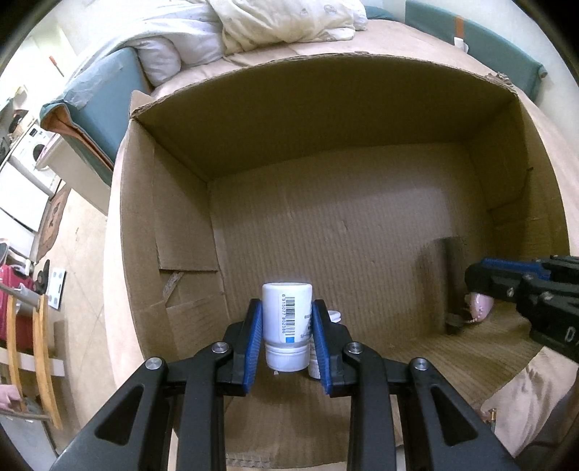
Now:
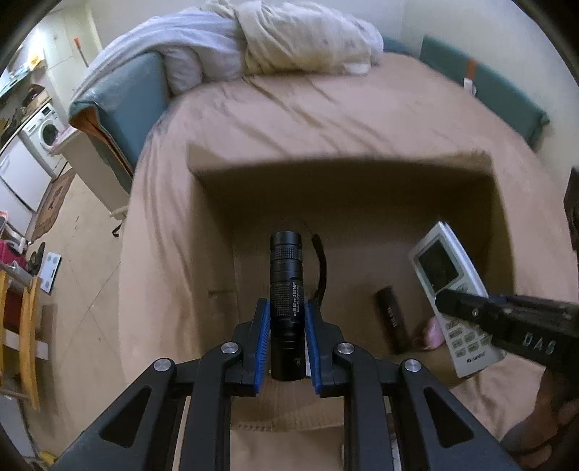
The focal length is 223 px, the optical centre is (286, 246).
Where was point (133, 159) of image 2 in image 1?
[113, 153]
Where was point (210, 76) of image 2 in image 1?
[189, 63]
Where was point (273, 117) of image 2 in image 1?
hidden
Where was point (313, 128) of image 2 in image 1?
hidden
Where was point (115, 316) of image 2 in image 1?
hidden
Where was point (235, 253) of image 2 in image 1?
[214, 225]
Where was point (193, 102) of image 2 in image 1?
[172, 88]
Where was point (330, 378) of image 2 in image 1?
on the gripper
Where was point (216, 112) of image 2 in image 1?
hidden
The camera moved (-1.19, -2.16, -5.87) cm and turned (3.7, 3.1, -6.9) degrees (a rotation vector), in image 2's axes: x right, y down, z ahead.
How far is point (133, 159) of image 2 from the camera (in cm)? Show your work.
Same point in image 1: (113, 153)
Lens distortion: too large to triangulate
Estimated depth ≈ 36.4 cm
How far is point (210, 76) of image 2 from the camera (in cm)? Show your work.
Same point in image 1: (189, 63)
Lens distortion: too large to triangulate
Estimated depth ≈ 61.4 cm
